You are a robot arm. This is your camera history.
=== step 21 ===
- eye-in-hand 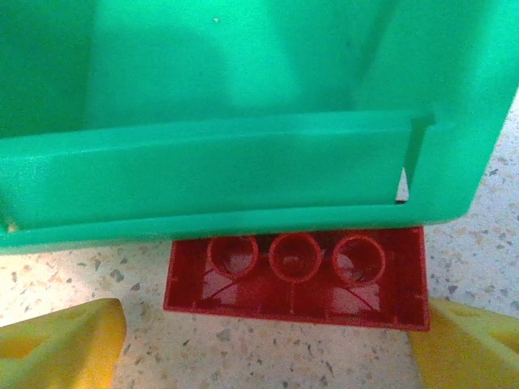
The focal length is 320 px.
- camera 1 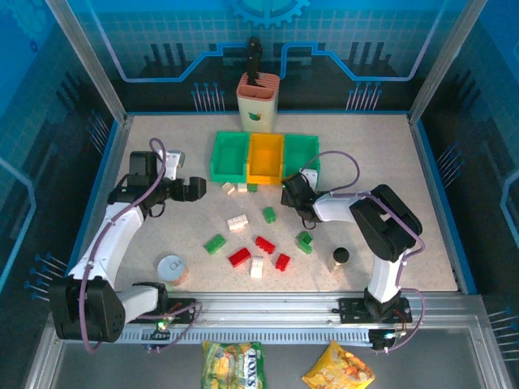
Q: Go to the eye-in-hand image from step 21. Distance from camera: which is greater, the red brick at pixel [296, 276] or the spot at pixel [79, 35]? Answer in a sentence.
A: The spot at pixel [79, 35] is deeper.
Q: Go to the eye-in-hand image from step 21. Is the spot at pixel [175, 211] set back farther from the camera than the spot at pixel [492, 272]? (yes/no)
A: no
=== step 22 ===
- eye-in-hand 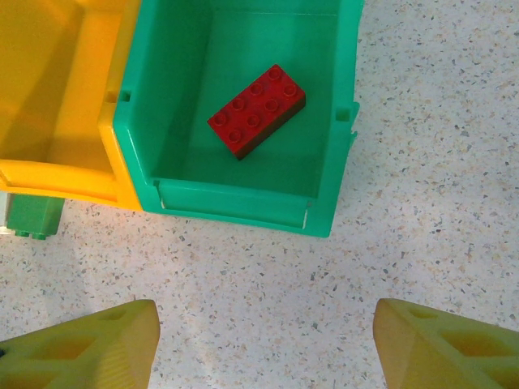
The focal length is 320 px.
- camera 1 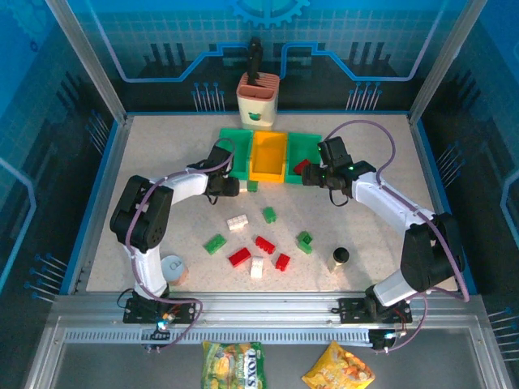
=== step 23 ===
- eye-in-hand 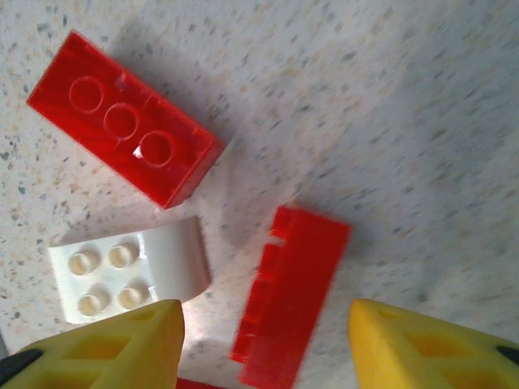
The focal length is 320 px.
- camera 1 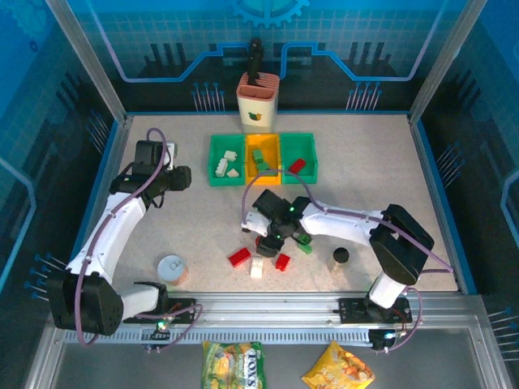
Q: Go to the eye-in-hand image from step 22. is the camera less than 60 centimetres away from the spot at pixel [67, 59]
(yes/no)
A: yes
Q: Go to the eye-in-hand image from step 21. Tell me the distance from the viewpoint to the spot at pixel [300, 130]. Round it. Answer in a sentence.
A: That's 7 centimetres.
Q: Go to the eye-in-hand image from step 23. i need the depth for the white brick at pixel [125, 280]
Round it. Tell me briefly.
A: 12 centimetres, roughly.
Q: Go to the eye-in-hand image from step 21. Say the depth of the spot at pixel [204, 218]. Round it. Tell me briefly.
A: Somewhere near 7 centimetres.
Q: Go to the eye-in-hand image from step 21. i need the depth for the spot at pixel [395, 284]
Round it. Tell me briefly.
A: 9 centimetres from the camera.
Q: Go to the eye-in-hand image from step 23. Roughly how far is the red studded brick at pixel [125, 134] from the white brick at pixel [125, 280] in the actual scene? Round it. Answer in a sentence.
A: I'd say 5 centimetres.
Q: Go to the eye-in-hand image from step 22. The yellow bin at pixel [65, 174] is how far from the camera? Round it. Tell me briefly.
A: 20 centimetres from the camera.
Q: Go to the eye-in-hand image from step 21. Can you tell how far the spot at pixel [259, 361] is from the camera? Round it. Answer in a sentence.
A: The spot at pixel [259, 361] sits about 9 centimetres away.
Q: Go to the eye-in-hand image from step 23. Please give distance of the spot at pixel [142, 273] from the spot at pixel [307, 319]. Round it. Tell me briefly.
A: Somewhere around 6 centimetres.
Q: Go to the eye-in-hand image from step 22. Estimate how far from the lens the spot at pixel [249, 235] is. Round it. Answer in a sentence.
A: It's about 23 centimetres away.
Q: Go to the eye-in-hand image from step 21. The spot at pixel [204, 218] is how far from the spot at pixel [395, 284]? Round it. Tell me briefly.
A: About 6 centimetres.
